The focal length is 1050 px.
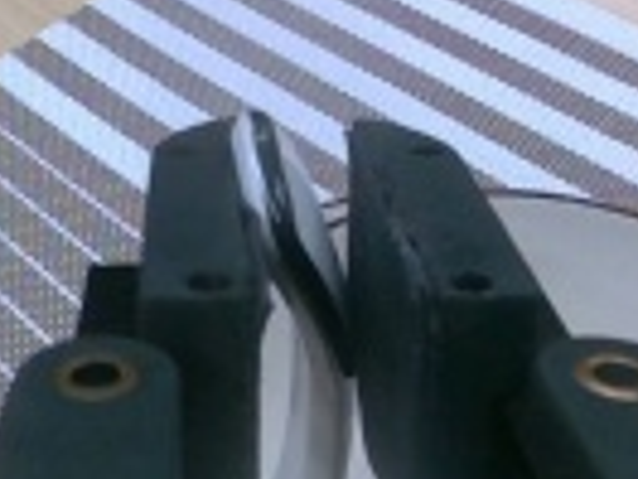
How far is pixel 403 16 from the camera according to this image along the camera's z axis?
342 millimetres

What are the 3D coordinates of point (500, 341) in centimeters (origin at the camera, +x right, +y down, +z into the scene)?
(1.3, 0.7, 7.9)

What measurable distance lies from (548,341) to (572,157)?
9.06 inches

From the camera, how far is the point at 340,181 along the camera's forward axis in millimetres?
297

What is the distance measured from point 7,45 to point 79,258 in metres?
0.099

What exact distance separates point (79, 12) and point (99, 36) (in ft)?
0.054

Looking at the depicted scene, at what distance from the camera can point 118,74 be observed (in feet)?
1.078

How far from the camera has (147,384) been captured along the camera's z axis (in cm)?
7.0

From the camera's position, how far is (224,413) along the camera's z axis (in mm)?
80

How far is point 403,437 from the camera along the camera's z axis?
8.4cm

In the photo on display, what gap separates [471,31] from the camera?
33.6cm

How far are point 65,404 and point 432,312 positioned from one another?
1.08 inches

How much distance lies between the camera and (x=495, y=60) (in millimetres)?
329

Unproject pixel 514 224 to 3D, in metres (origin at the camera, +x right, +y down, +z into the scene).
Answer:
(0.035, -0.003, 0.195)

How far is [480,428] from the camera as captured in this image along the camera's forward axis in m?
0.081

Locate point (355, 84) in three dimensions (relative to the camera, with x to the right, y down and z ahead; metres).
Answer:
(0.010, -0.048, 0.323)
